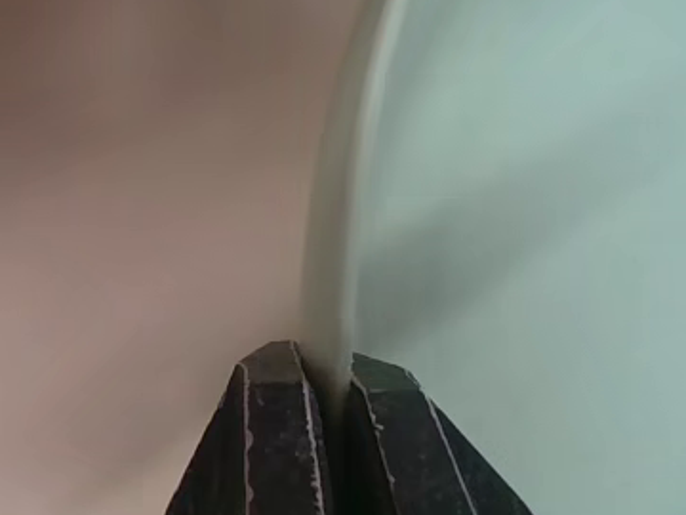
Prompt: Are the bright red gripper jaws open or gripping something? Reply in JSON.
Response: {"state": "gripping something", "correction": "the jaws are black, not bright red"}

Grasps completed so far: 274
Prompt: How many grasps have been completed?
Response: 274 grasps have been completed so far.

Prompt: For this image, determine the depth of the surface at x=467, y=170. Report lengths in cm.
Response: ~12.2cm

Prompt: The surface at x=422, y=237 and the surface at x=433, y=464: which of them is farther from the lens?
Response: the surface at x=422, y=237

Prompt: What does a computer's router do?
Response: A router passes data between networks, such as a home network and the internet.

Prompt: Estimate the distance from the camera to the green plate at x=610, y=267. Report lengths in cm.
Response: ~14.2cm

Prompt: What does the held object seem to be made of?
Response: It seems to be made of smooth ceramic or hard plastic.

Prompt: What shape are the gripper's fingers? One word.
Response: Tapered

